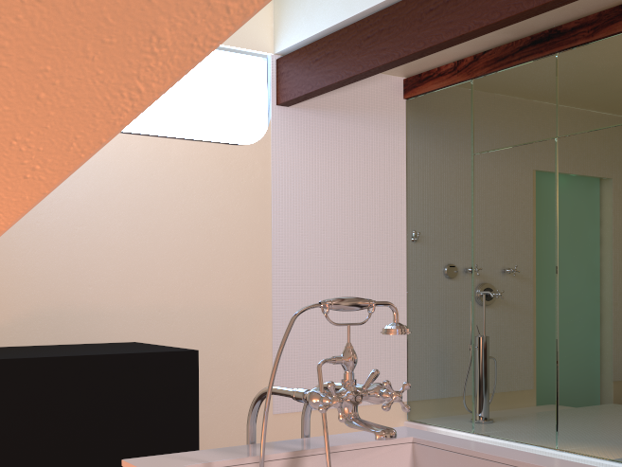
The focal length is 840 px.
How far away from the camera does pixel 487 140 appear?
205 inches

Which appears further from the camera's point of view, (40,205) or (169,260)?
(169,260)

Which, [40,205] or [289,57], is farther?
[289,57]

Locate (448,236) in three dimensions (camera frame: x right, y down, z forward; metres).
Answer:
(0.90, 0.02, 5.46)

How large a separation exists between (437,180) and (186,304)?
187 cm

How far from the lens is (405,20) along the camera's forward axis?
4298 mm

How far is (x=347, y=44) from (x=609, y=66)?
1403mm

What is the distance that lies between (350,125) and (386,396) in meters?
3.98

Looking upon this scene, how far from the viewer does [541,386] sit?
15.5 ft

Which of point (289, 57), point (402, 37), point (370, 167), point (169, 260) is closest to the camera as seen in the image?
point (402, 37)

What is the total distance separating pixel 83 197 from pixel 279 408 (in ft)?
5.75

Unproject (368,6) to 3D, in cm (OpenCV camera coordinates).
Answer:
(31, -120, 456)

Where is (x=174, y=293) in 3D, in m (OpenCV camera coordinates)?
(-0.79, 0.35, 4.90)

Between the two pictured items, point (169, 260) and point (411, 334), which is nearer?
point (169, 260)

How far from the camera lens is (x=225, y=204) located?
5.12 metres

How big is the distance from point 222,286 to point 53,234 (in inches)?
40.7

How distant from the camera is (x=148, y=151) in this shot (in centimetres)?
489

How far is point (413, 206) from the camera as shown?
19.0 ft

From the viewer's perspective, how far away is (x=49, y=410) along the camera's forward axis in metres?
3.40

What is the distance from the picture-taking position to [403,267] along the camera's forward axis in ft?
19.0

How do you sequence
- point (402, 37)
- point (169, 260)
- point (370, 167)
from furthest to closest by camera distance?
point (370, 167), point (169, 260), point (402, 37)

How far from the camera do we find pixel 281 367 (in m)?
5.24

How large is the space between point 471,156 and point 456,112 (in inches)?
13.4
